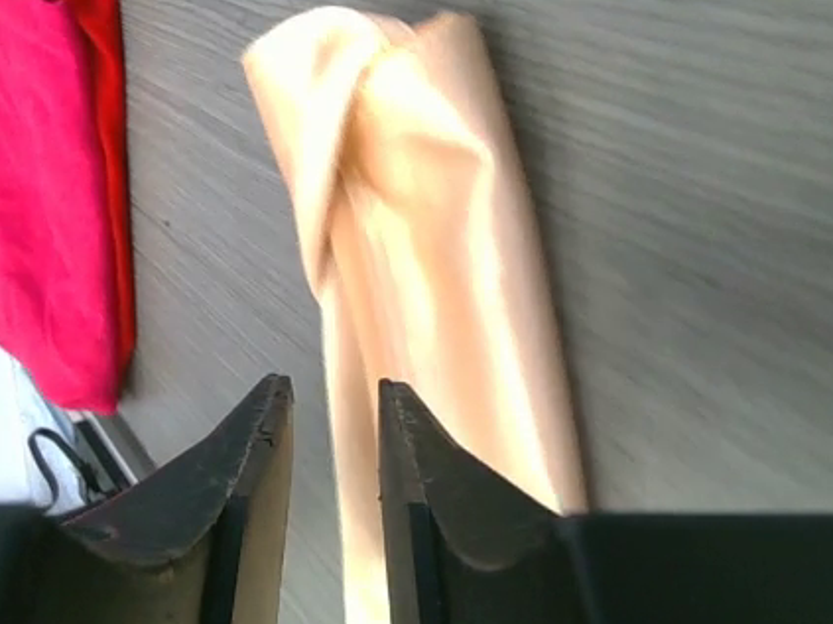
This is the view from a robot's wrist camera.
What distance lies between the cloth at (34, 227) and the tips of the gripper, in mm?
Around 390 millimeters.
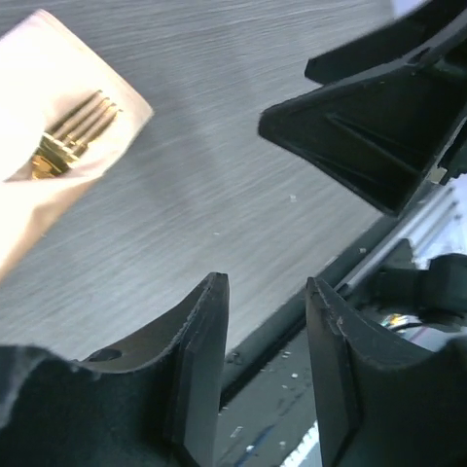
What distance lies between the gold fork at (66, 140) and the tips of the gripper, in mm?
Around 196 millimeters.
